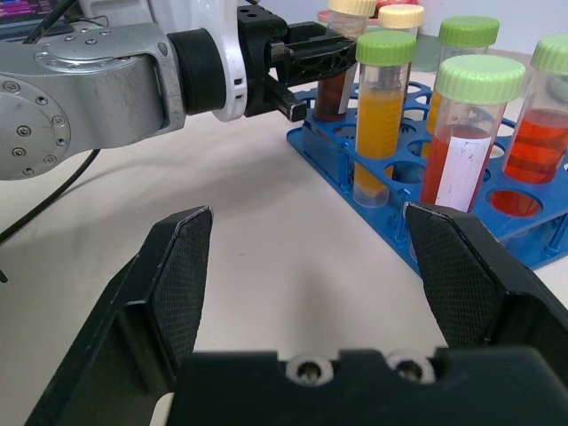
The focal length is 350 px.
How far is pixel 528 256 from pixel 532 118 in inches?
3.10

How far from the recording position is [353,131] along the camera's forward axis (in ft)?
0.900

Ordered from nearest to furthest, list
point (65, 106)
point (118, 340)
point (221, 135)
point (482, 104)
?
1. point (118, 340)
2. point (482, 104)
3. point (65, 106)
4. point (221, 135)

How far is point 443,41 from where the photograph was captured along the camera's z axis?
0.221 meters

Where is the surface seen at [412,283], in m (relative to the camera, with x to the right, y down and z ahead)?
(0.076, 0.041, 0.202)

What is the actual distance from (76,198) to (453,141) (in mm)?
289

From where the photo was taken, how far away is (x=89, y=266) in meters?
0.231

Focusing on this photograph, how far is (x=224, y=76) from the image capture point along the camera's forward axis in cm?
19.7

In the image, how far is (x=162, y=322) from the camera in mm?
65

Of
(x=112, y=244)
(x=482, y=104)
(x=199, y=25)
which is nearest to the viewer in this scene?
(x=482, y=104)

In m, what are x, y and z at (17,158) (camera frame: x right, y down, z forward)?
(-0.129, -0.026, 0.169)

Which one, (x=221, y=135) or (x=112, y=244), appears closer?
(x=112, y=244)

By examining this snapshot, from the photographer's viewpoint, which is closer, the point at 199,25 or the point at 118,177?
the point at 199,25

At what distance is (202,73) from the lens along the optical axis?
0.629ft

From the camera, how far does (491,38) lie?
0.208m

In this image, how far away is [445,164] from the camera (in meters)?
0.166

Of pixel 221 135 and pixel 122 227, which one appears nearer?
pixel 122 227

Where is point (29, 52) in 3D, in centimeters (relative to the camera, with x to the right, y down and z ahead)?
(-12.0, -7.6, 16.6)

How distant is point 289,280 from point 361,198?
0.283 feet

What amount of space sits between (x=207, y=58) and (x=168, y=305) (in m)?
0.161

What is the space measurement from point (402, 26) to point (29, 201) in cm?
33.3

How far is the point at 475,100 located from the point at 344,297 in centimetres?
11.7

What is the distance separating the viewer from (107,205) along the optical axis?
28.6 centimetres
